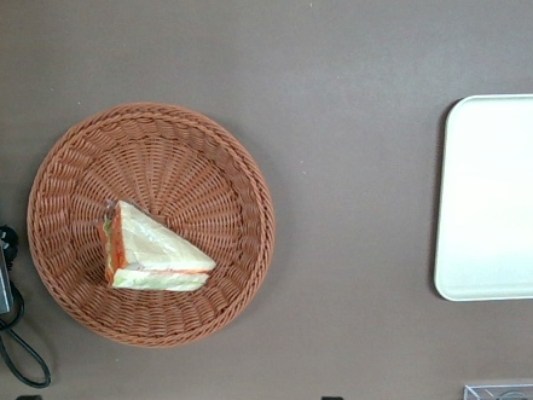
Q1. If someone assumed the sandwich was exactly as large as the woven bowl at (157,156), would they underestimate or overestimate the size of the sandwich?
A1. overestimate

Q2. To fill a windowsill from end to end, which would you need a smaller number of, the sandwich or the woven bowl at (157,156)?
A2. the woven bowl

Q3. In a 1x2 grid whose cells are indexed by increasing x, which cell contains the sandwich, column 1 or column 0?
A3. column 0

